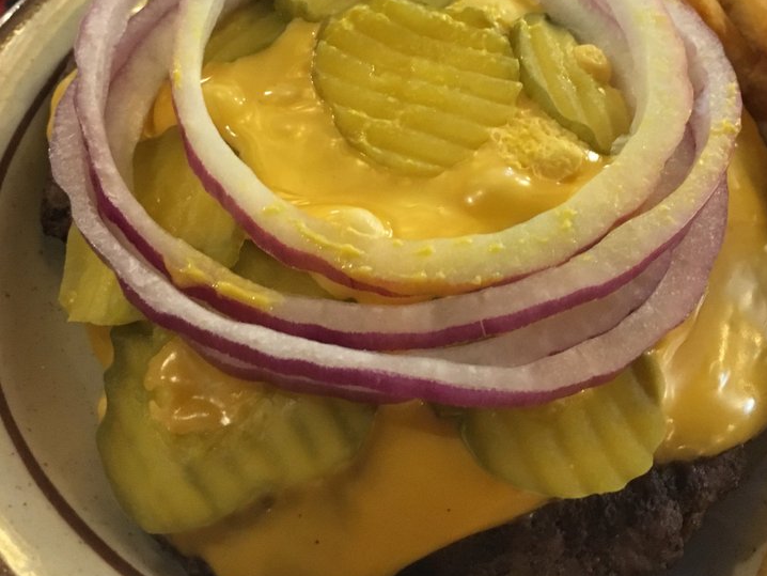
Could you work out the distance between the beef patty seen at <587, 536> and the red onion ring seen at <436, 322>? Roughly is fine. 0.04 m
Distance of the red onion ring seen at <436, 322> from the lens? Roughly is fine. 0.19 m
